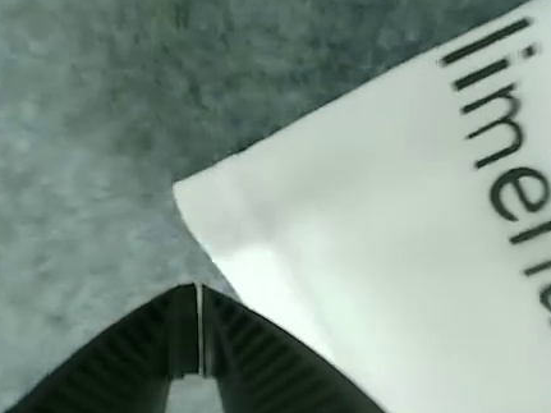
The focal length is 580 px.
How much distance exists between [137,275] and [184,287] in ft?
0.103

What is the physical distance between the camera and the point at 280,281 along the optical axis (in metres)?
0.149

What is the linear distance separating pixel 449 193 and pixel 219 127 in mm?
57

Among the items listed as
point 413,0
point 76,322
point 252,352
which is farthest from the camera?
point 76,322

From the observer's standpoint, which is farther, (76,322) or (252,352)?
(76,322)

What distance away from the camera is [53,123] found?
0.142 m

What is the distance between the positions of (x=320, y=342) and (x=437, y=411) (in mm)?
35

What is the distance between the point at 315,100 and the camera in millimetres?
138

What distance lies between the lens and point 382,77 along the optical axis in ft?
0.445

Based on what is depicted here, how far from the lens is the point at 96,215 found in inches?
5.85

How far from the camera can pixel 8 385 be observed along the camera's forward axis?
164 mm

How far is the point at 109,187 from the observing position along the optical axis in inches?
5.75

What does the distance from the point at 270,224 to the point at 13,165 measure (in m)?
0.068

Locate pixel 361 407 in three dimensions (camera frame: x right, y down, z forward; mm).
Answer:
(13, 31, 92)

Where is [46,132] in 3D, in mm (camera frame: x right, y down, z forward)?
(-58, -19, 143)

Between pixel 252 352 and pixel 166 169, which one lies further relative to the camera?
pixel 166 169

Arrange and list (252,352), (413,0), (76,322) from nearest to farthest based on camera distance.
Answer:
1. (252,352)
2. (413,0)
3. (76,322)

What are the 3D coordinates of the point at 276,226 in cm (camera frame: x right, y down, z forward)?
(0.0, 0.5, 14.6)

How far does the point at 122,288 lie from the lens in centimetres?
15.4

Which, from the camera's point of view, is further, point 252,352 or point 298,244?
point 298,244

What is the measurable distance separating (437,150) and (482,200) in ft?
0.053

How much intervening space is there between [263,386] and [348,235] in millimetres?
55

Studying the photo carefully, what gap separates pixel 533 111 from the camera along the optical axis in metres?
0.135
